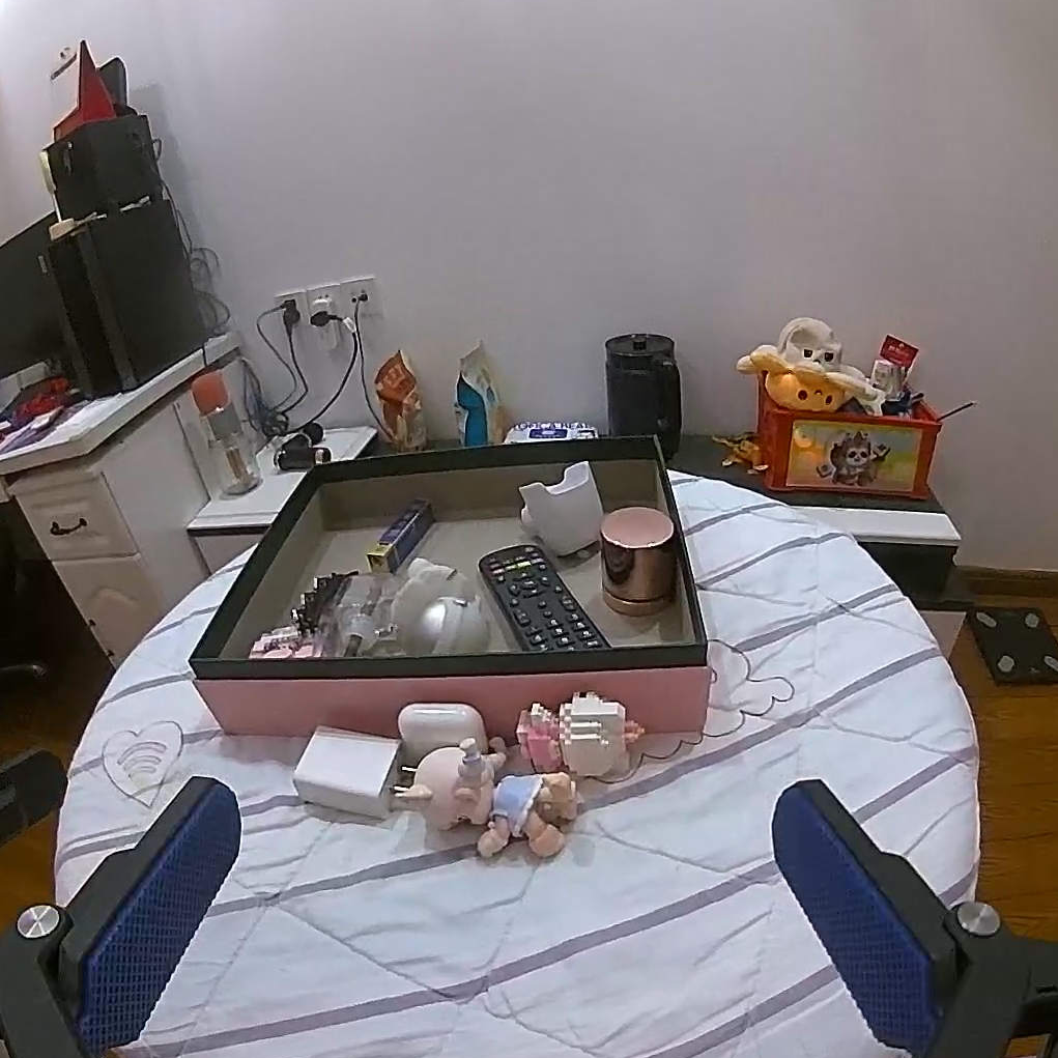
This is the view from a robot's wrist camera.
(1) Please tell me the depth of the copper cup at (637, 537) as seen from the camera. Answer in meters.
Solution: It's about 0.37 meters away.
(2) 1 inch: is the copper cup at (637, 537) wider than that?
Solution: Yes.
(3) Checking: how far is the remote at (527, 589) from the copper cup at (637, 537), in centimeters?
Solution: They're about 8 centimeters apart.
